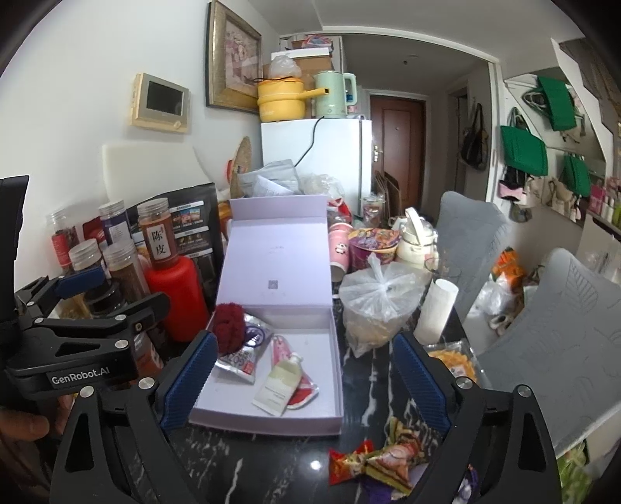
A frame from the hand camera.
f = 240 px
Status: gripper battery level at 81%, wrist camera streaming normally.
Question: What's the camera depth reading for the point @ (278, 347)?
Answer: 404 millimetres.

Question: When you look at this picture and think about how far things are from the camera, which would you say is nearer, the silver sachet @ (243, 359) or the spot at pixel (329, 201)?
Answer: The silver sachet @ (243, 359).

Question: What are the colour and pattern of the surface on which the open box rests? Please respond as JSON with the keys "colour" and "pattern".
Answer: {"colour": "black", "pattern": "white marble-like veins"}

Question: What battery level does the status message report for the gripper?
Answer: 81%

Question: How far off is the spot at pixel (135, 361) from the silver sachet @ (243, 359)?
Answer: 290 millimetres.

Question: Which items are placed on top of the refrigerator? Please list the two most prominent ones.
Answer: A yellow pot and a light green jug

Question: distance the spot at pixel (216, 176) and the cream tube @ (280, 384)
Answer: 778 millimetres.

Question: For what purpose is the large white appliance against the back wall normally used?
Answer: It is normally used to keep food and drinks cold.

